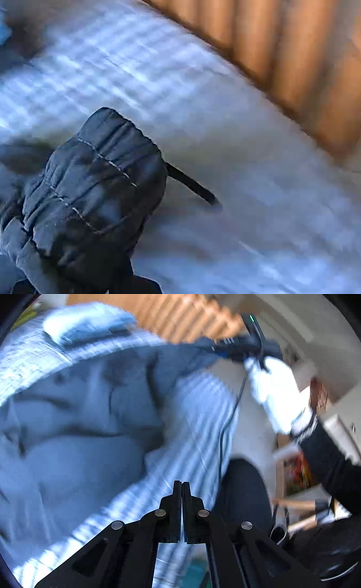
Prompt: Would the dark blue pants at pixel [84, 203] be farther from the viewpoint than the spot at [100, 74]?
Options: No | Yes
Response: No

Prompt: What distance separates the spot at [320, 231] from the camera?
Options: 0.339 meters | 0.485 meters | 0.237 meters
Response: 0.237 meters

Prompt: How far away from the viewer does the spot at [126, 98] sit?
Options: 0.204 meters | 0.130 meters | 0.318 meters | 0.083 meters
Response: 0.318 meters

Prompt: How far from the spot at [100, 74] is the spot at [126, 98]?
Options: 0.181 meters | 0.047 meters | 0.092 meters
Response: 0.047 meters

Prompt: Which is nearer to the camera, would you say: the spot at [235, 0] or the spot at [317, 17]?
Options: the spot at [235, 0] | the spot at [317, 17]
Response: the spot at [317, 17]

